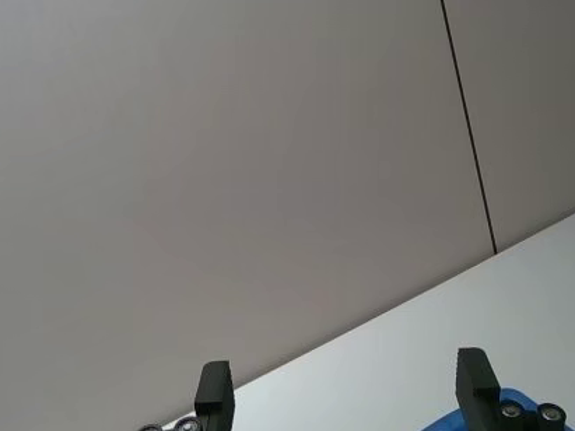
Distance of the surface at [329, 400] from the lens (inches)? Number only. 20.7
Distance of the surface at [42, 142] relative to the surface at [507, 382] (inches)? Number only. 17.7
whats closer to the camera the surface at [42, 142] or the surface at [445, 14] surface at [42, 142]
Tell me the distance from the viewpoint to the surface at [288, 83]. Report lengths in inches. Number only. 21.2
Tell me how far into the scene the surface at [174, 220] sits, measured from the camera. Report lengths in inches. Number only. 20.8
